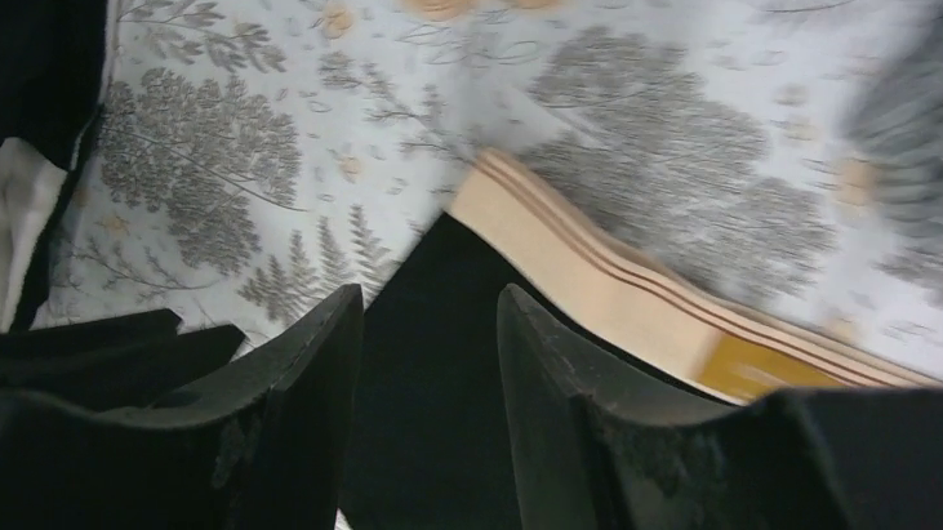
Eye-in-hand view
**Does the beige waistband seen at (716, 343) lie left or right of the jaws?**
right

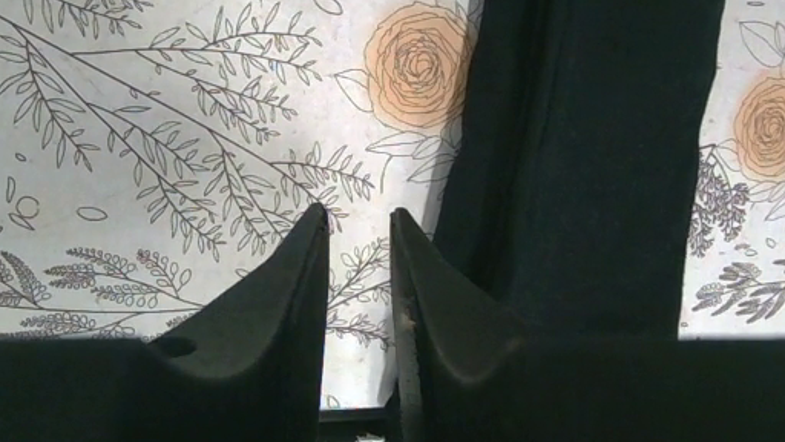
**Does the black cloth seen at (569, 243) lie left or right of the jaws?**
right

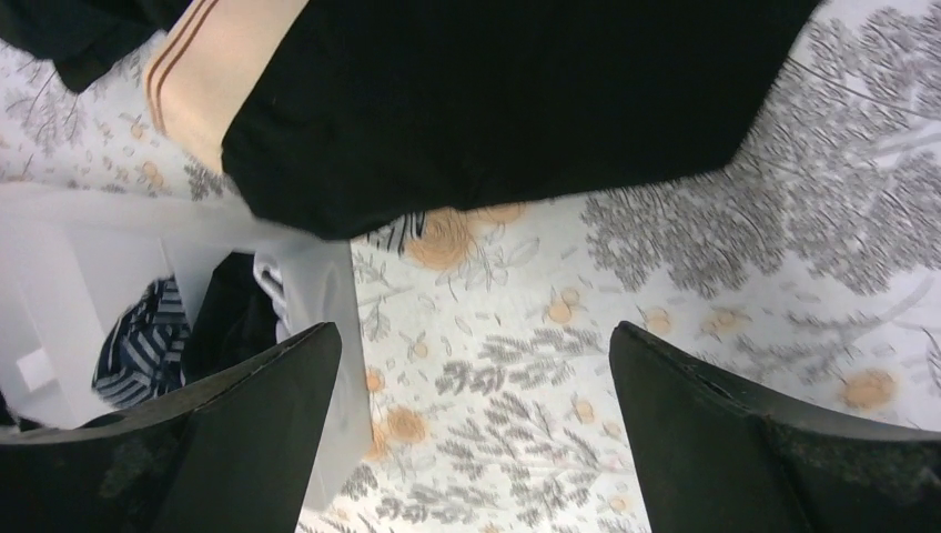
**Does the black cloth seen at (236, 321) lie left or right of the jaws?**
left

